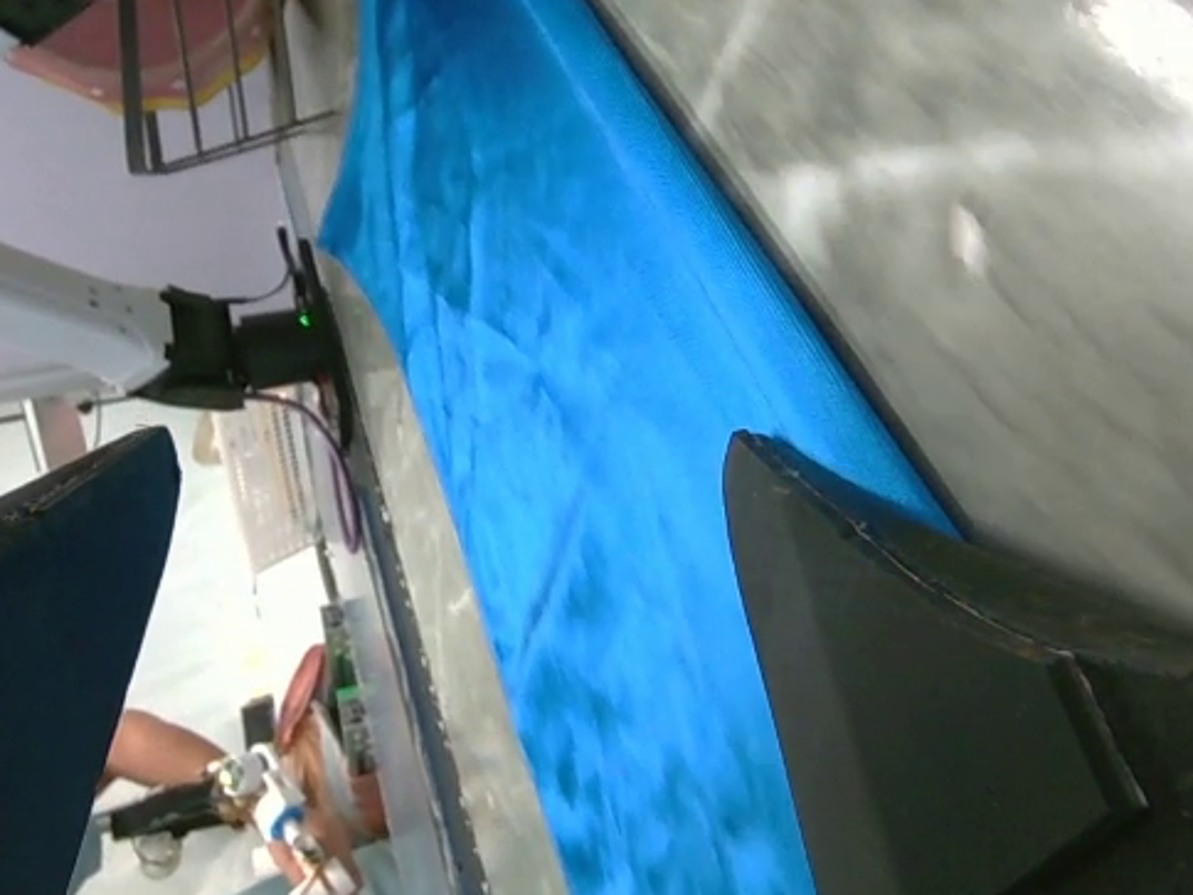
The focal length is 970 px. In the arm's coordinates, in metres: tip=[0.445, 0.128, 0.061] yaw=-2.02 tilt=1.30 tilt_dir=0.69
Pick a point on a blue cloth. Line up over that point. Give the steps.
Blue cloth: pixel (590, 324)
Spot straight below the gripper: (719, 412)
Error right in the image: about -0.056 m
Error up in the image: about -0.009 m (as if seen from straight overhead; perspective puts the point's pixel above the landing spot)
Image right, in the arm's axes = (cos(yaw), sin(yaw)) = (cos(-2.02), sin(-2.02)) = (-0.434, -0.901)
Image up, in the arm's axes = (-sin(yaw), cos(yaw)) = (0.901, -0.434)
Move = error right * image right + error up * image up = -0.056 * (-0.434, -0.901) + (-0.009) * (0.901, -0.434) = (0.016, 0.054) m
New position = tip + move = (0.445, 0.128) + (0.016, 0.054) = (0.461, 0.182) m
Distance to move = sqrt(0.016^2 + 0.054^2) = 0.056 m
Lined up before the move (within 0.02 m)? 0.056 >= 0.02, so no
